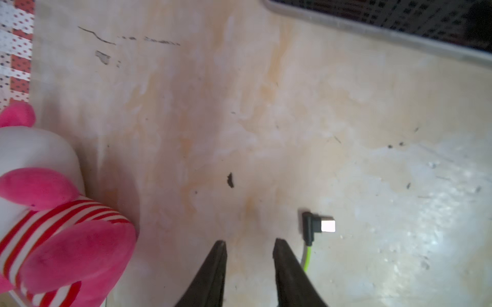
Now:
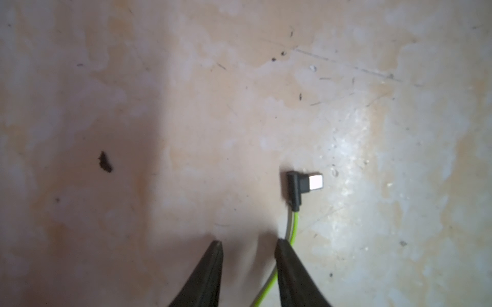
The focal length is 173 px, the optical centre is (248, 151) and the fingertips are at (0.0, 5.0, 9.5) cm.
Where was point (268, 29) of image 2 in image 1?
[393, 120]
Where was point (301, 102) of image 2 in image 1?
[408, 190]
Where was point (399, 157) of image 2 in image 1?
out of view
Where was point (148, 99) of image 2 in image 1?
[271, 148]
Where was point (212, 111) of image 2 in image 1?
[318, 171]
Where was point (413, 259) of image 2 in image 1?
out of view
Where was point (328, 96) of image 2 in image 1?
[442, 194]
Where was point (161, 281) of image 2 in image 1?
[243, 274]
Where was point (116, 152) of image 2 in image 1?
[239, 176]
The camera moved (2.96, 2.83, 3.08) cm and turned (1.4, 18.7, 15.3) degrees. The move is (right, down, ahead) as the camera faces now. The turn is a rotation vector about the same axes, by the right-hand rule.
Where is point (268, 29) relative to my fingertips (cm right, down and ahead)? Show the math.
In image 1: (393, 120)
Lens distortion: small
Corrected for the turn = (393, 120) rotated by (-1.4, -18.7, -15.3) degrees = (306, 105)
Parallax in y = 105 - 29 = 76 px
Pixels from centre = 105 - 151 = -46 px
Depth = (focal length * move down - pixels from centre * move ahead) / parallax = (173 * 2.83 - (-46) * 3.08) / 76 = (489.59 - (-141.68)) / 76 = 631.27 / 76 = 8.3 cm
Right of the camera: about 1.0 cm
Down from the camera: about -5.5 cm
Offset = (right, down, depth) - fingertips = (1.0, -5.5, 8.3) - (0.0, 5.0, 9.5) = (1.0, -10.5, -1.2) cm
If I closed now, would that point be between the fingertips? no
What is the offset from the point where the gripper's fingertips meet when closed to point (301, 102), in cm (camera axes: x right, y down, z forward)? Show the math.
In image 1: (408, 190)
Lens distortion: small, but non-square pixels can throw off triangulation
Estimated depth: about 9.2 cm
Right of the camera = (x - centre x) * depth / focal length = (301 - 248) * 9.2 / 173 = 2.8 cm
Down from the camera = (y - centre y) * depth / focal length = (102 - 151) * 9.2 / 173 = -2.6 cm
Offset = (right, down, depth) - fingertips = (2.8, -2.6, 9.2) - (0.0, 5.0, 9.5) = (2.8, -7.6, -0.3) cm
If I closed now, would that point be between the fingertips? no
